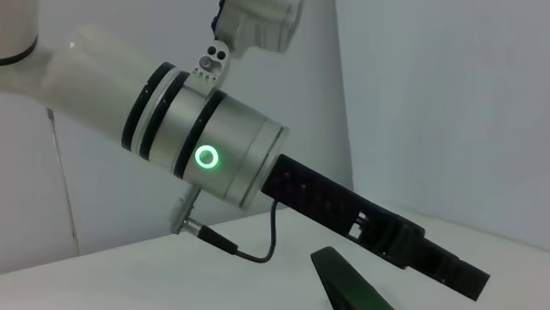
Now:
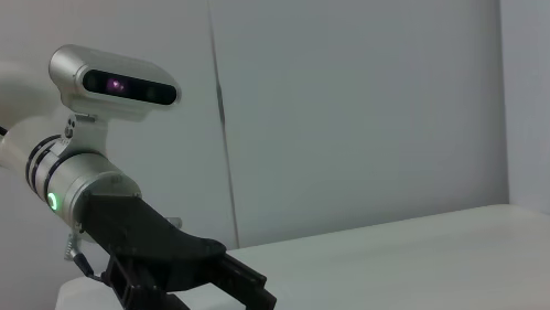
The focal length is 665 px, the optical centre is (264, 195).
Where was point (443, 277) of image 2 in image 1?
[285, 274]
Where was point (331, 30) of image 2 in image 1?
[161, 22]
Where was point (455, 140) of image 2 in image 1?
[297, 133]
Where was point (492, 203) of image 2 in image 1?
hidden
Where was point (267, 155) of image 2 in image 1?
[101, 156]
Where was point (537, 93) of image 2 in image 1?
[369, 83]
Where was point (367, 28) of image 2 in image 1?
[199, 20]
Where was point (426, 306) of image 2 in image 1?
[265, 306]
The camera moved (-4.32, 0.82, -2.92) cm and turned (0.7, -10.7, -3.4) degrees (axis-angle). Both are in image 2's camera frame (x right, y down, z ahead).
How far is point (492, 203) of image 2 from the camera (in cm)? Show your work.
Same point in image 1: hidden, so can't triangulate
Depth ≈ 94.5 cm
